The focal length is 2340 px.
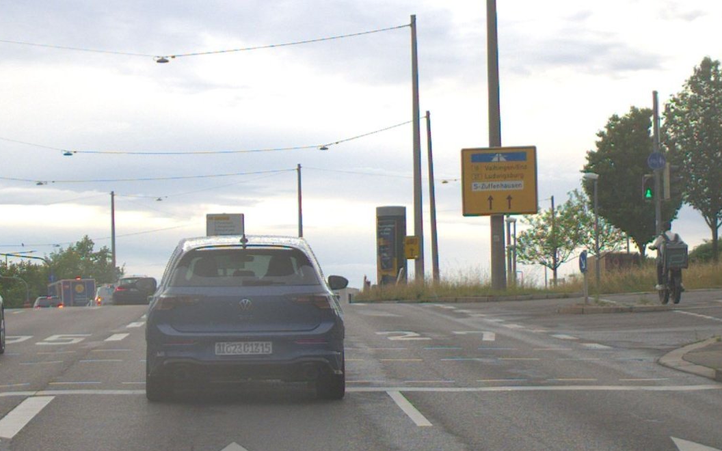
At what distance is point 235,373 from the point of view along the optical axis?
19.3m

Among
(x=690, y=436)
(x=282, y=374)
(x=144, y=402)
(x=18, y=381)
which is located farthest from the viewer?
(x=18, y=381)

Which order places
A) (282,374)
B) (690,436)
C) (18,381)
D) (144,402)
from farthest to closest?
1. (18,381)
2. (144,402)
3. (282,374)
4. (690,436)

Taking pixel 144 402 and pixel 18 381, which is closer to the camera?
pixel 144 402

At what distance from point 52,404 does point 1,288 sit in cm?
745

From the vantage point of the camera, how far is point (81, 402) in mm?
20736

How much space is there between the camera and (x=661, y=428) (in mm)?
17952

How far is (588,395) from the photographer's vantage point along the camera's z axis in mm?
21601

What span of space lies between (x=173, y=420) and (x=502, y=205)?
44122mm

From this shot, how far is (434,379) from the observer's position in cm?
2408

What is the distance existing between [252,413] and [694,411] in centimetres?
368

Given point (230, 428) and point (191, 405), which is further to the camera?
point (191, 405)

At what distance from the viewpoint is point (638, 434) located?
17.3 meters

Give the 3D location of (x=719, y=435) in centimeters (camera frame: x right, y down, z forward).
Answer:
(262, 152, 1721)

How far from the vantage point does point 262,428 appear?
1820cm

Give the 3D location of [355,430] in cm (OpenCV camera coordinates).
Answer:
(-4, 156, 1794)

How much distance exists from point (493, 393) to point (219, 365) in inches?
142

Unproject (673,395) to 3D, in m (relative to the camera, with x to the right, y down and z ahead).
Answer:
(2.84, 1.54, 21.44)

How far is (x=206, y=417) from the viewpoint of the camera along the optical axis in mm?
19166

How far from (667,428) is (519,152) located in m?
44.9

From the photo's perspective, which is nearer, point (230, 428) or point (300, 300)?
point (230, 428)

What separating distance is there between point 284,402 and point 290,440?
373 centimetres

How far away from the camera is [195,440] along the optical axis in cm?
1703
